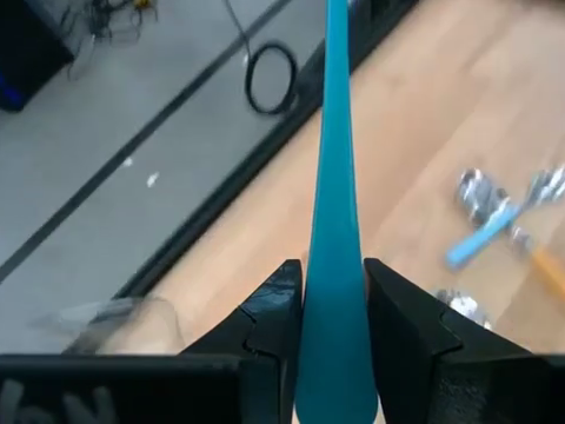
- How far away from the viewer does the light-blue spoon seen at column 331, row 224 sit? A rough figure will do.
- 0.1 metres.
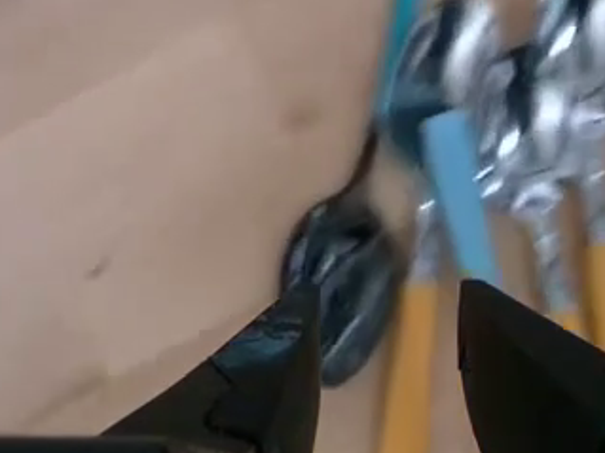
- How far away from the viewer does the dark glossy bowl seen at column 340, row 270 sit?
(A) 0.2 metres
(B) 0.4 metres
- A
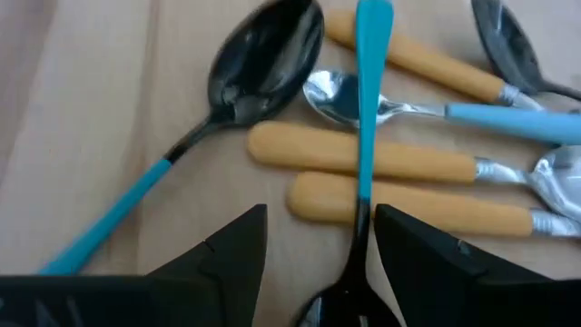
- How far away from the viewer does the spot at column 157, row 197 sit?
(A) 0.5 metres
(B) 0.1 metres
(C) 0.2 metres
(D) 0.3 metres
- B
